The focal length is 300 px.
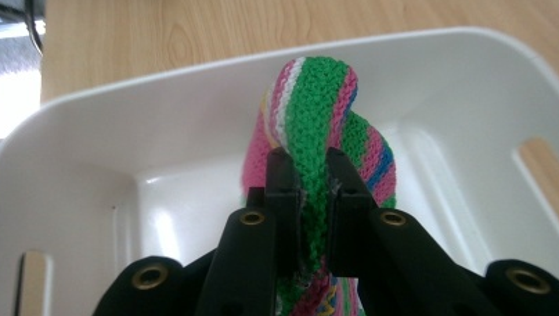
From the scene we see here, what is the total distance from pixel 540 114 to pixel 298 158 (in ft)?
0.505

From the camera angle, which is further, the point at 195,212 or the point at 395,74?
the point at 195,212

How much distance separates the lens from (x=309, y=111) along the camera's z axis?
102mm

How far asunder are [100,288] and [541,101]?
0.279 metres

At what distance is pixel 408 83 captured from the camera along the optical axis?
0.676ft

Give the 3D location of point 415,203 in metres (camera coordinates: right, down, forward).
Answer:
(0.101, 0.033, 0.225)

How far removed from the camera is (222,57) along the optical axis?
27.7 cm

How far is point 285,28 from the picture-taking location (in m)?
0.292

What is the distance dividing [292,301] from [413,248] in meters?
0.043

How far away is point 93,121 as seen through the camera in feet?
0.521

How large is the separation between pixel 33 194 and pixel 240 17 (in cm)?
23.3

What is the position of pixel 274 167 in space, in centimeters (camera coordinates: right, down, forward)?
(-0.1, 0.3, 9.0)

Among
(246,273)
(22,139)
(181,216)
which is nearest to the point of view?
(246,273)

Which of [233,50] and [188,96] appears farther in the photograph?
[233,50]

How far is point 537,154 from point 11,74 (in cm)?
137.7

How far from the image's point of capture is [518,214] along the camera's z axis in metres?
0.188

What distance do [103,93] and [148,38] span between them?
0.162 meters

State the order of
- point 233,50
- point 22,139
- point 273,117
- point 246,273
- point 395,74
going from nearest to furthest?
point 246,273, point 273,117, point 22,139, point 395,74, point 233,50

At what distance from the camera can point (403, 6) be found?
309 millimetres

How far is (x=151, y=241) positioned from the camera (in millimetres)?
208

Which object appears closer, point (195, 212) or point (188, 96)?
point (188, 96)

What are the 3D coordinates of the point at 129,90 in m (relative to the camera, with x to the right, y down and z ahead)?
(-0.076, -0.034, 0.151)

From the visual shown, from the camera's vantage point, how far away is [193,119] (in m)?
0.184
